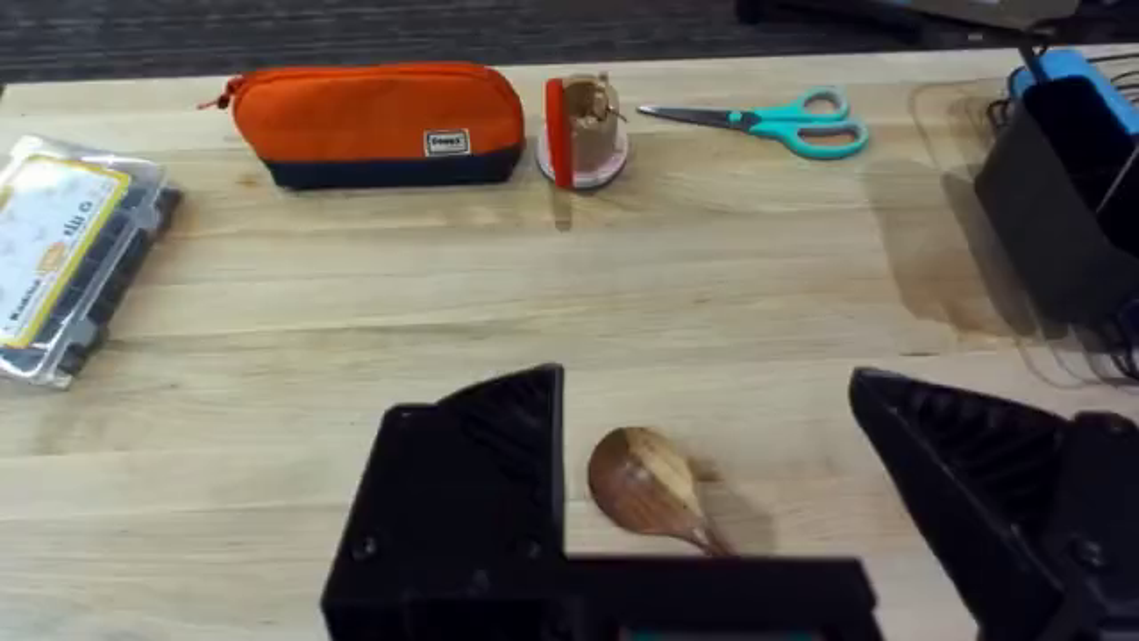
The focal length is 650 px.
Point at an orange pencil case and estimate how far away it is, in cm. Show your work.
Position in the image: (378, 121)
Edges: (238, 130), (524, 121)
Size in pixels = √((524 - 238)² + (130 - 121)²) = 286 px
Real size ≈ 23.2 cm
Depth = focal length × real size / size in pixels = 650 × 23.2 / 286 = 52.7 cm
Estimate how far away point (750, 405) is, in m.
0.50
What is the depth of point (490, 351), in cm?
51.4
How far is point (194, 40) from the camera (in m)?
1.80
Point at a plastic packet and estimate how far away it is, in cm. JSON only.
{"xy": [63, 251], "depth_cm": 50.2}
